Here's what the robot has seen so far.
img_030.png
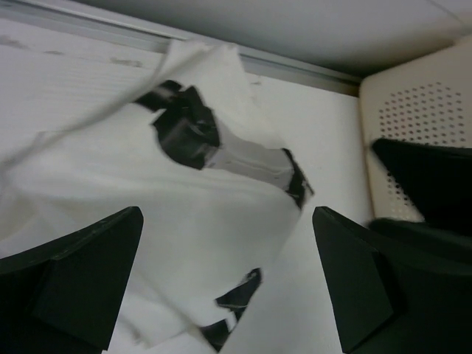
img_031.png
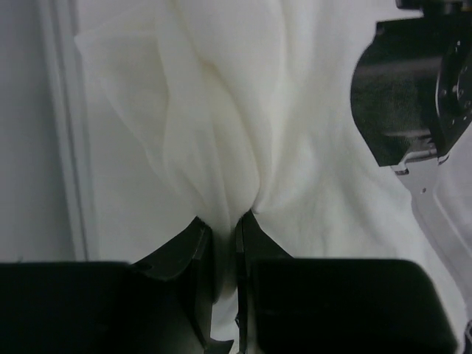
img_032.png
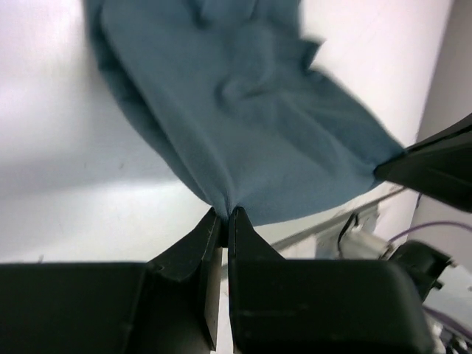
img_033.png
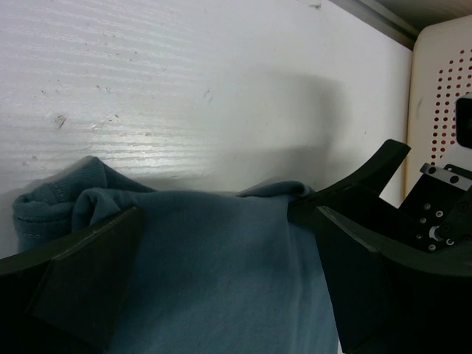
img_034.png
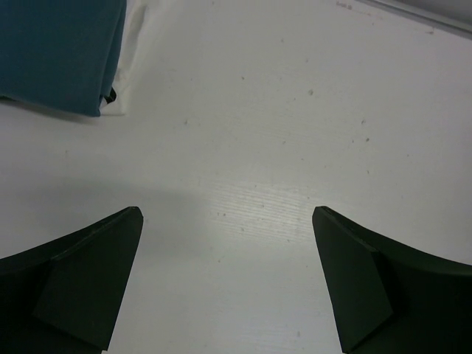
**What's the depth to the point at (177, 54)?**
37.0cm

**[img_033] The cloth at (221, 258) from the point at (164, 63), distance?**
11.8cm

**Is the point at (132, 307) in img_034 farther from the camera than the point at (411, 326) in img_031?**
Yep

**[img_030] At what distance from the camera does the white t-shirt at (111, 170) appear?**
19.0cm

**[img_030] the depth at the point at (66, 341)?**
8.7cm

